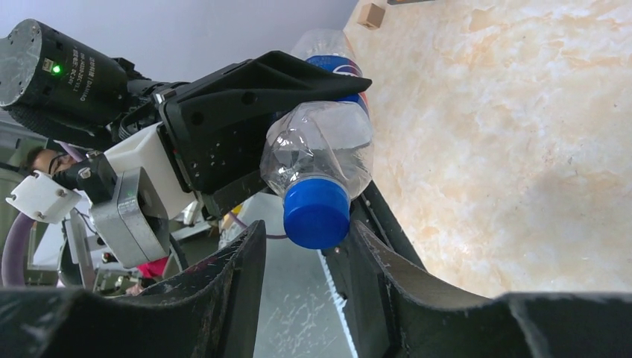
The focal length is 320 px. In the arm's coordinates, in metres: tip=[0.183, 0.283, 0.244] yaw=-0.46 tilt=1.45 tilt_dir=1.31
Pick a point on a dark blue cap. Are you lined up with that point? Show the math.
Dark blue cap: at (316, 212)
Spot straight below the gripper: (547, 276)
Error right in the picture ≈ 0.014 m, ignoring height (the point only appears left of the landing spot because of the viewpoint)
Error up in the picture ≈ 0.000 m
Picture right, in the arm's axes = (cos(yaw), sin(yaw)) = (cos(-0.46), sin(-0.46)) = (0.896, -0.444)
Picture up, in the arm's axes = (-sin(yaw), cos(yaw)) = (0.444, 0.896)
Move = error right × picture right + error up × picture up = 0.014 × (0.896, -0.444) + 0.000 × (0.444, 0.896) = (0.013, -0.006) m
Target = tip + move = (0.183, 0.283) + (0.013, -0.006) = (0.196, 0.277) m
Length of the move = √(0.013² + (-0.006)²) = 0.014 m
Lined up (within 0.02 m)? 0.014 < 0.02, so yes
